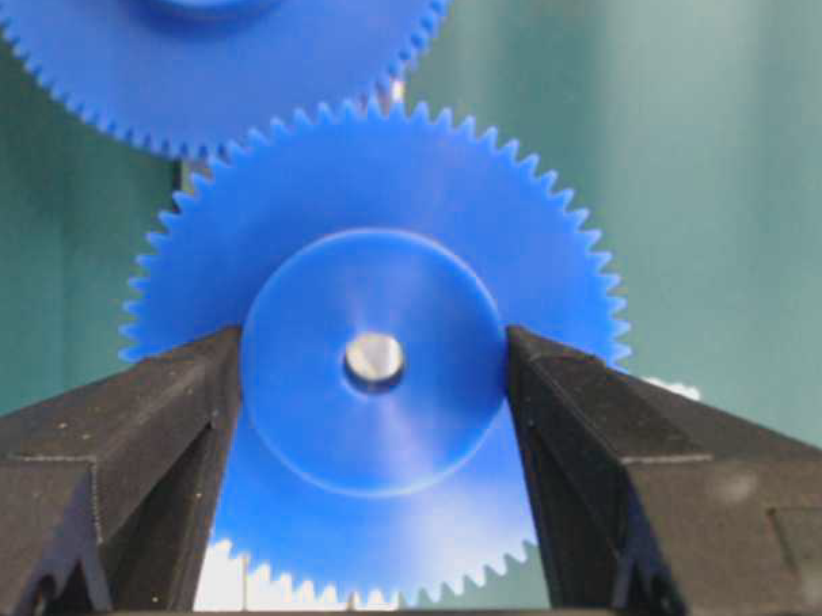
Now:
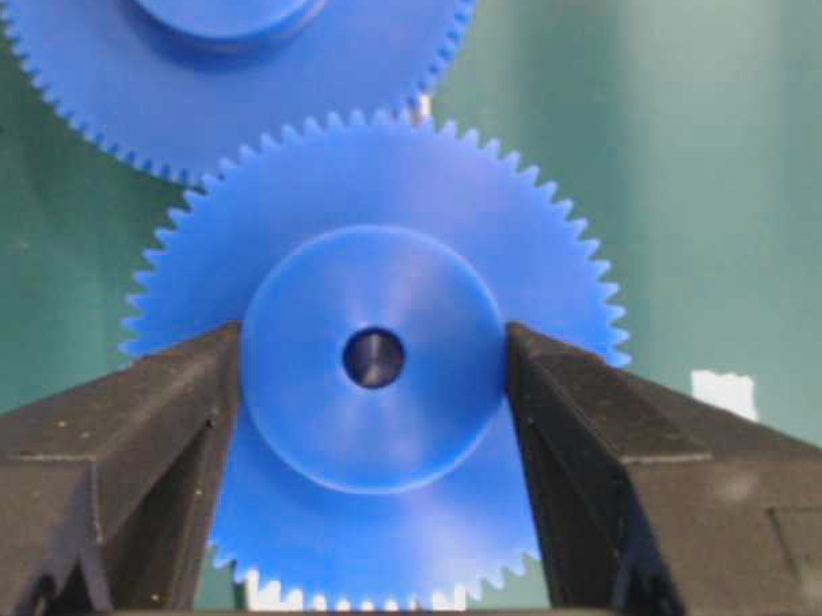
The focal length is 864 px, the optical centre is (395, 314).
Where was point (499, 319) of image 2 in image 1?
moved
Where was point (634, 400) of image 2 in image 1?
on the gripper
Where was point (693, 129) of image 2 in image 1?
hidden
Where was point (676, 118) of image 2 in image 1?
hidden
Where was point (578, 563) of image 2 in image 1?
on the gripper
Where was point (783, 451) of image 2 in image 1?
on the gripper
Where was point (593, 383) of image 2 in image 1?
on the gripper
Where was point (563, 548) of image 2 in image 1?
on the gripper
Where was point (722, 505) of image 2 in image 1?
on the gripper
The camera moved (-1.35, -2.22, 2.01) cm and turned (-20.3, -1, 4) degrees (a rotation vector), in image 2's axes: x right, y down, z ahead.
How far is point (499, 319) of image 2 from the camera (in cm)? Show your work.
Same point in image 1: it moved, so can't triangulate
Depth by eye: about 15.4 cm
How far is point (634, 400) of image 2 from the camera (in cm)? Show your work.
Same point in image 1: it moves with the camera, so can't triangulate
Depth by eye: about 11.8 cm
